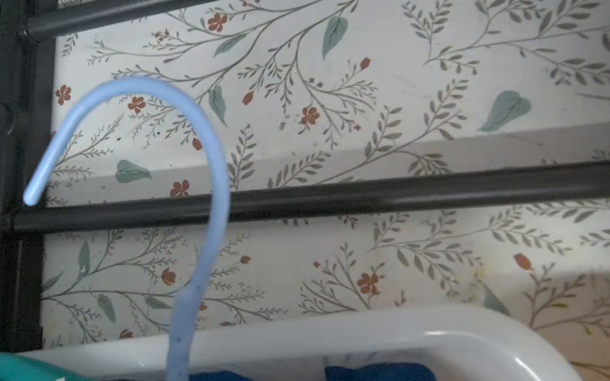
the spot at [482, 114] depth value (centimetres):
28.0
the spot at [81, 171] to the spot at [234, 246] dist (centimetres):
14.3
camera range to the spot at [593, 102] (centimetres):
27.9
the spot at [32, 309] depth from viewpoint (centimetres):
24.1
the spot at [234, 246] distance from viewpoint (centimetres):
26.3
measured distance the spot at [32, 309] to the spot at [326, 153] (centimetres):
24.7
the spot at [81, 171] distance to camera (centimetres):
27.4
the spot at [117, 309] observed depth (centimetres):
25.2
